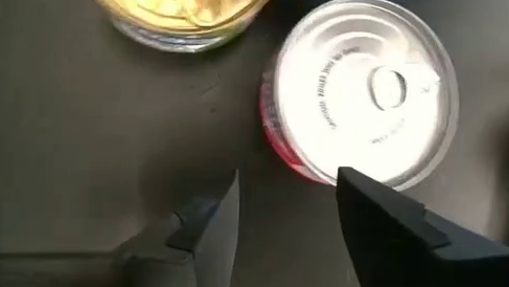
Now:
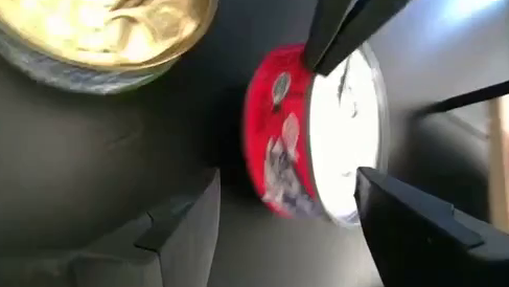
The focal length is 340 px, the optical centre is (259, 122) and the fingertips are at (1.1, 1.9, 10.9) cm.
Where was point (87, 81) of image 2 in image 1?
[173, 43]
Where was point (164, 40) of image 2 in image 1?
[236, 1]
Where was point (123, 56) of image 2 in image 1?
[200, 19]
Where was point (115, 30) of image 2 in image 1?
out of view
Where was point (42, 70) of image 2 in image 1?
[141, 36]
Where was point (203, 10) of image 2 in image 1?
out of view
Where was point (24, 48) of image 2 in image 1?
[123, 20]
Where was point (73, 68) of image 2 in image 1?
[158, 35]
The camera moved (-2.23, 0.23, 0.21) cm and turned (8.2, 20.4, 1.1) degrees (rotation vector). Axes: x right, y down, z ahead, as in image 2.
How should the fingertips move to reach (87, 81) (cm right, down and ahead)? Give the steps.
Same point in image 1: (173, 43)
Lens distortion: small
Corrected for the turn = (173, 43) rotated by (-8.2, -20.4, -1.1) degrees = (27, 87)
Disparity in x = 27 − 87 = -60 px
Pixels from centre = 27 − 259 = -232 px
Depth = (focal length × move right − pixels from centre × move ahead) / disparity = (340 × (-2.23) − (-232) × 0.21) / (-60) = (-758.2 − (-48.72)) / (-60) = -709.48 / (-60) = 11.8 cm
Right of the camera ≈ -6.1 cm
Down from the camera ≈ -1.5 cm
Offset = (right, down, depth) − fingertips = (-6.1, -1.5, 11.8) − (1.1, 1.9, 10.9) = (-7.2, -3.4, 0.9) cm
Would closing now pinch that exact spot? no
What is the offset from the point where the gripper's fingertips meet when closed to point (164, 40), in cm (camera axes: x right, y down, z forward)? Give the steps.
Same point in image 1: (236, 1)
Lens distortion: small
Corrected for the turn = (236, 1) rotated by (-8.2, -20.4, -1.1) degrees = (107, 47)
Disparity in x = 107 − 164 = -57 px
Pixels from centre = 107 − 259 = -152 px
Depth = (focal length × move right − pixels from centre × move ahead) / disparity = (340 × (-2.23) − (-152) × 0.21) / (-57) = (-758.2 − (-31.92)) / (-57) = -726.28 / (-57) = 12.7 cm
Right of the camera = (x − centre x) × depth / focal length = (164 − 259) × 12.7 / 340 = -3.5 cm
Down from the camera = (y − centre y) × depth / focal length = (40 − 122) × 12.7 / 340 = -3.1 cm
Offset = (right, down, depth) − fingertips = (-3.5, -3.1, 12.7) − (1.1, 1.9, 10.9) = (-4.6, -5.0, 1.8) cm
Would closing now pinch that exact spot? no
